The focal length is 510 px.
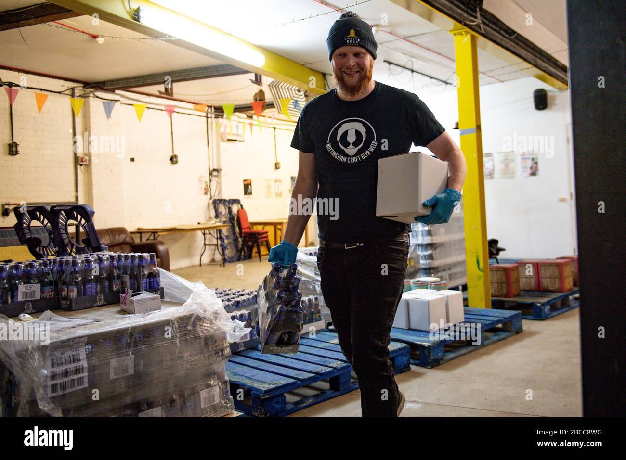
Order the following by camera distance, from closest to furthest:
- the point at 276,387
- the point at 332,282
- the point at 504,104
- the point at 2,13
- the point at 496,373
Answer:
1. the point at 332,282
2. the point at 276,387
3. the point at 496,373
4. the point at 2,13
5. the point at 504,104

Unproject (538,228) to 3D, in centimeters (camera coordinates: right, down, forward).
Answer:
(440, -2, 989)

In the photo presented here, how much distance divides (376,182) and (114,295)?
185 centimetres

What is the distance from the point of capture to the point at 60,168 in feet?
28.8

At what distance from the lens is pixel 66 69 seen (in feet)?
27.3

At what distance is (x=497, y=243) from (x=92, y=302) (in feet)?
21.0

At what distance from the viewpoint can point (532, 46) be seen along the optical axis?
7.52 meters

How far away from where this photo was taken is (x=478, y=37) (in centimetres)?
617

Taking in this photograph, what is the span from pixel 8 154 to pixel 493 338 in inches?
299

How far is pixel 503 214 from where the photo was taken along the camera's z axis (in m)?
10.3

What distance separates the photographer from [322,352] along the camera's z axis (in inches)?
152

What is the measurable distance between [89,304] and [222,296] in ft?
4.75

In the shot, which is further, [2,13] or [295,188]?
[2,13]

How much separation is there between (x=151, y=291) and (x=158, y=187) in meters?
8.04

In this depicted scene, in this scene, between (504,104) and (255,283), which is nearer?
(255,283)

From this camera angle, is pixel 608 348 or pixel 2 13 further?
pixel 2 13

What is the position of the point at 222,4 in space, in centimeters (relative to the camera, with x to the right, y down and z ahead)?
(-103, -258, 579)

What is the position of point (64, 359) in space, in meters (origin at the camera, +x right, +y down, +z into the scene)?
(-1.14, 0.59, 2.32)

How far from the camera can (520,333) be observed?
203 inches

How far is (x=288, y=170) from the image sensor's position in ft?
48.6

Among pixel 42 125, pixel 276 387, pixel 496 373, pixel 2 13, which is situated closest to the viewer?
pixel 276 387

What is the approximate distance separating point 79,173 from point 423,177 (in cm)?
848

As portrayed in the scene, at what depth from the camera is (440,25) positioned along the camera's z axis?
232 inches
